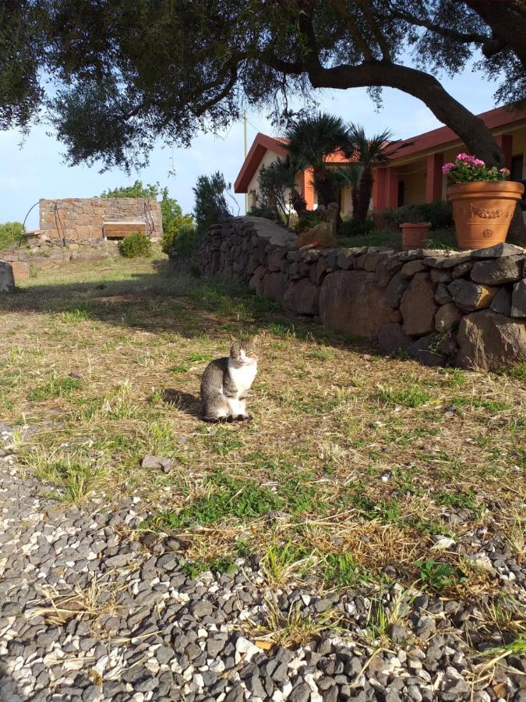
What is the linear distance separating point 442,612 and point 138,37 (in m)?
6.46

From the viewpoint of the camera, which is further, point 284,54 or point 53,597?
point 284,54

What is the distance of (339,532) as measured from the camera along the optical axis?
278 cm

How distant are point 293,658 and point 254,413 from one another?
258 cm

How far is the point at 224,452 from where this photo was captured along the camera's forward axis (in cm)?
377

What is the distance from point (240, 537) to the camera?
108 inches

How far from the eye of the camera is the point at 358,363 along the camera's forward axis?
19.6 feet

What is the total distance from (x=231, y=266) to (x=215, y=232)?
6.45 ft

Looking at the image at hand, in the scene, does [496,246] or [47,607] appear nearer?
[47,607]

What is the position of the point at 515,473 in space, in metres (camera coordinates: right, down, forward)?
(1.52, 0.73, 3.31)

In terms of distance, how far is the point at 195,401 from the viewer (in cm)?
488

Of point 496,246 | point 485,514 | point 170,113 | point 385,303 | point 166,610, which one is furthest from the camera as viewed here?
point 170,113

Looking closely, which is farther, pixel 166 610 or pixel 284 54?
pixel 284 54

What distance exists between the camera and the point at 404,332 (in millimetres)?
6207

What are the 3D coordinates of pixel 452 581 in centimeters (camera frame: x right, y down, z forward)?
(82, 100, 239)

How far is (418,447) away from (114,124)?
795 cm

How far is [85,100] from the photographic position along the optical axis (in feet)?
29.8

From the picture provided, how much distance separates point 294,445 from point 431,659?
6.36 feet

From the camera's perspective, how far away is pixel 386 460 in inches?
142

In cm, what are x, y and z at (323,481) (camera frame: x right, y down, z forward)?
(36, 78, 331)

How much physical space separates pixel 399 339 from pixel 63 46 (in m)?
5.27

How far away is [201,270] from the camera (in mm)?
13789

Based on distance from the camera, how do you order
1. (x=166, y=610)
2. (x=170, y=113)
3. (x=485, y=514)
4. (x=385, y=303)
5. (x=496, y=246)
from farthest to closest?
(x=170, y=113) → (x=385, y=303) → (x=496, y=246) → (x=485, y=514) → (x=166, y=610)
